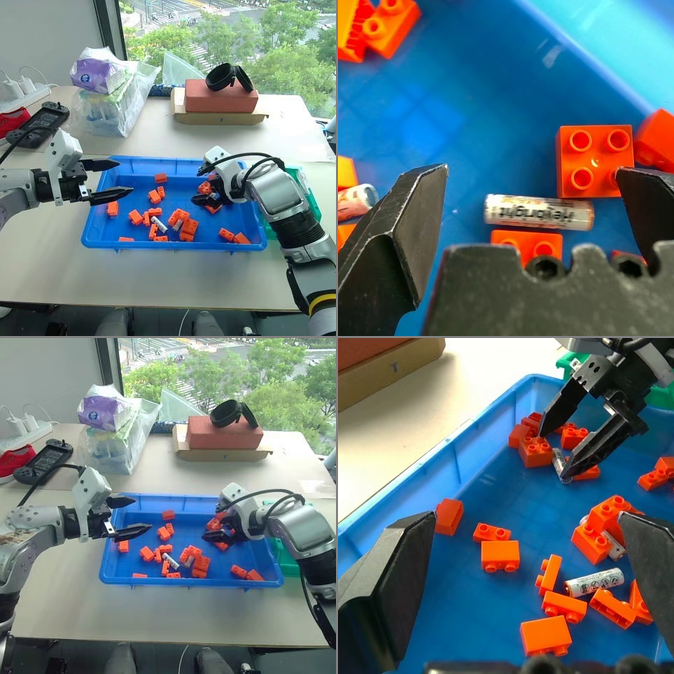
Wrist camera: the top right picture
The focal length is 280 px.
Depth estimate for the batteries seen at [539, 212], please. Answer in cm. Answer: 11.8 cm.
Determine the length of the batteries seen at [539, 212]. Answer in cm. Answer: 4.7 cm.
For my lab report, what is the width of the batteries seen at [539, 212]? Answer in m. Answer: 0.013 m.
